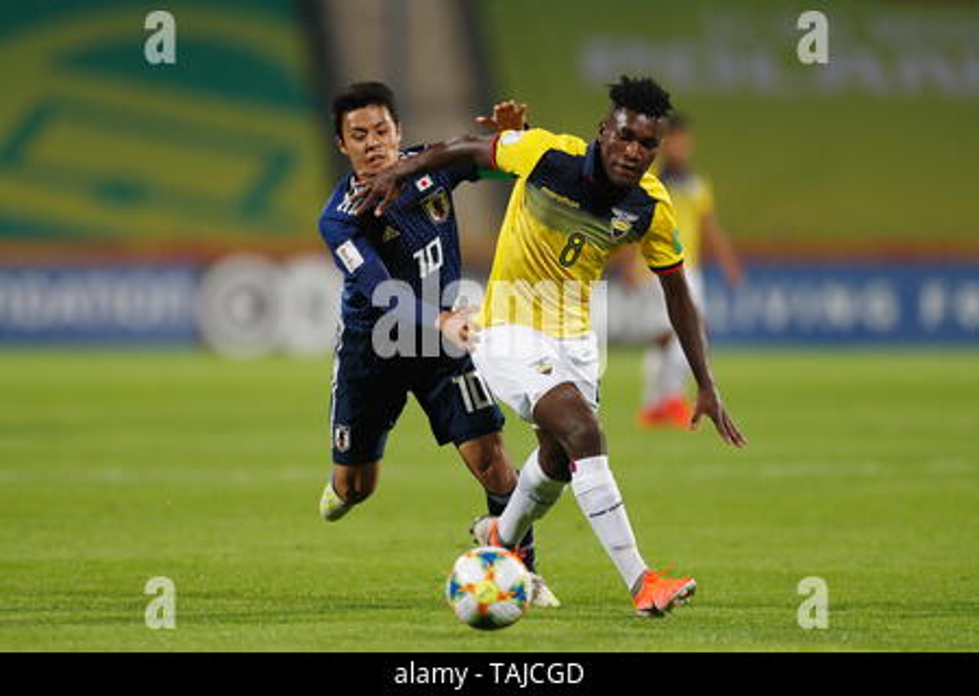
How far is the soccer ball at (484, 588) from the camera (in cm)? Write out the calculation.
Endpoints: (445, 588), (533, 588)
Real span ≈ 31.0 cm
Span in the image = 533 - 445 = 88 px
Focal length ≈ 4200 px
Depth = focal length * real span / span in the image = 4200 * 31.0 / 88 = 1479.5 cm
